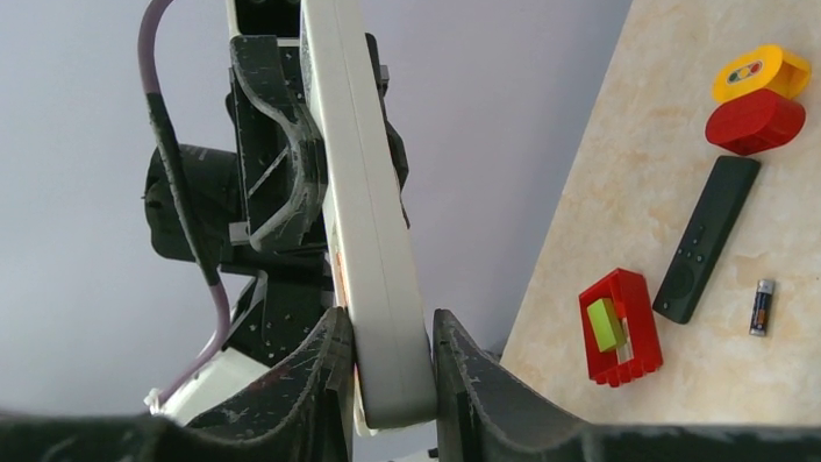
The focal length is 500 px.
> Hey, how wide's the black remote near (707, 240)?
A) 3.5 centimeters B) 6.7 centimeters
A) 3.5 centimeters
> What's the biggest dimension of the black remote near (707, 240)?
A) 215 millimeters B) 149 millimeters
B) 149 millimeters
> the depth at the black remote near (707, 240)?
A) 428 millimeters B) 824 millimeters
A) 428 millimeters
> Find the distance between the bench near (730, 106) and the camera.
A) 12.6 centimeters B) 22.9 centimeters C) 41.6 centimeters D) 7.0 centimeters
C) 41.6 centimeters
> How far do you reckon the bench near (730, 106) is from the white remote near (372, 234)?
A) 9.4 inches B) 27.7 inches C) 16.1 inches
C) 16.1 inches
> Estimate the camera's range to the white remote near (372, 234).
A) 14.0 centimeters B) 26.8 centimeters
A) 14.0 centimeters
